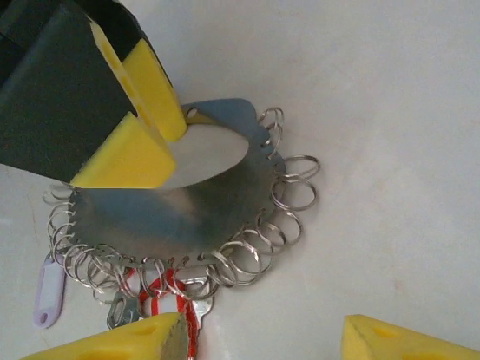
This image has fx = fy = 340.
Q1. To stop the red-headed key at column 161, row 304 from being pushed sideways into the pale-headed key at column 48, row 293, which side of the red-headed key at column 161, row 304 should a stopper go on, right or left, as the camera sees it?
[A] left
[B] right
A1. A

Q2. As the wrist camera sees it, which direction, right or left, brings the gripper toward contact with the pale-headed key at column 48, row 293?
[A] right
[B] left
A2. B

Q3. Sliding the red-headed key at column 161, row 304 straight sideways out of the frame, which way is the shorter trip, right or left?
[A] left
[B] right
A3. A

